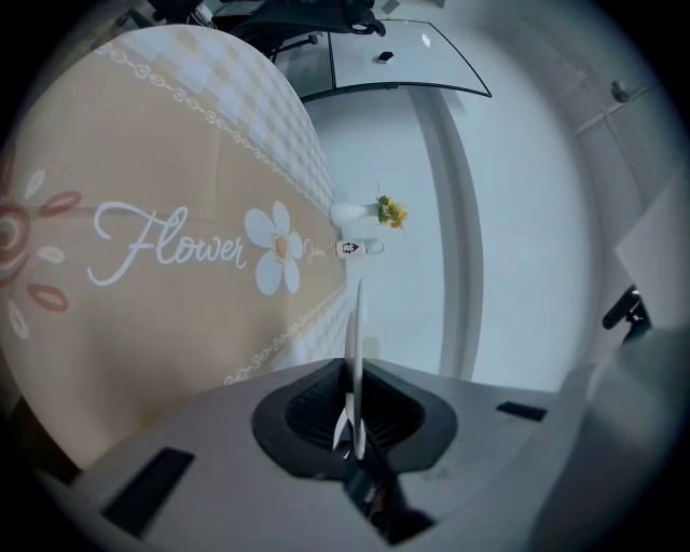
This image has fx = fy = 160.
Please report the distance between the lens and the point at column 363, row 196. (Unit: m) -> 0.862
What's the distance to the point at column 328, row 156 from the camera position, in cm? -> 88.6
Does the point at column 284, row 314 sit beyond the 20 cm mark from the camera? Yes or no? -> Yes
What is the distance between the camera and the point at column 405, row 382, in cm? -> 7.1
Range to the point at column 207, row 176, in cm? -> 12.0
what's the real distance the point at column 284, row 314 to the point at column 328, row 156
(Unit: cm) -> 103.3
